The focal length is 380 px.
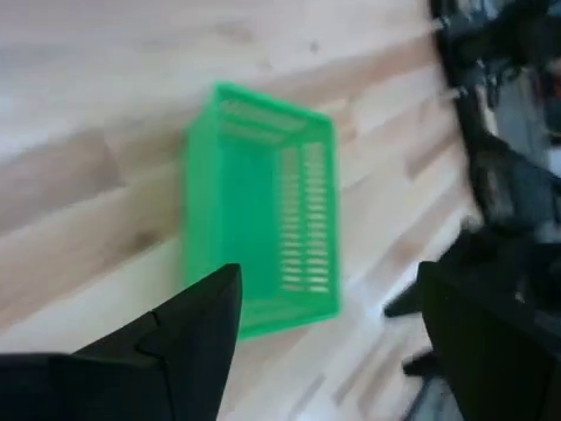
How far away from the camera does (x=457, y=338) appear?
8.2 centimetres

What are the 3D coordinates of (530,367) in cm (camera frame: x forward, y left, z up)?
(6.0, -4.1, -2.6)

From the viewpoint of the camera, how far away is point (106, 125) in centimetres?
23.2

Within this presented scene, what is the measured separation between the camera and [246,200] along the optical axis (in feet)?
0.968

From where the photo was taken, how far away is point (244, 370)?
0.950 ft

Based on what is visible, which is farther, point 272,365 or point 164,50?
point 272,365

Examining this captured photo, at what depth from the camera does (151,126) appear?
253mm

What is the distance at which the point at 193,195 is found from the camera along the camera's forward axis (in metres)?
0.254

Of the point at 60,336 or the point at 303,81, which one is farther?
the point at 303,81

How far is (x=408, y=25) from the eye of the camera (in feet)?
1.756

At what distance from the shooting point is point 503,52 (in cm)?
54.9

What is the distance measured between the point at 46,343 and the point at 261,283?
144mm

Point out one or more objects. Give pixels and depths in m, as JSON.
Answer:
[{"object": "basket", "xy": [262, 211], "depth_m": 0.304}]

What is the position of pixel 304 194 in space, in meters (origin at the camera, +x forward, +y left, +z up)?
(0.301, -0.019, 0.012)

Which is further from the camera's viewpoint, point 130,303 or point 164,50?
point 164,50

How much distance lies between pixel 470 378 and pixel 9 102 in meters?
0.235

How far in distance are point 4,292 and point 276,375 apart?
204 millimetres

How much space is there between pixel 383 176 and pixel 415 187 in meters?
0.081
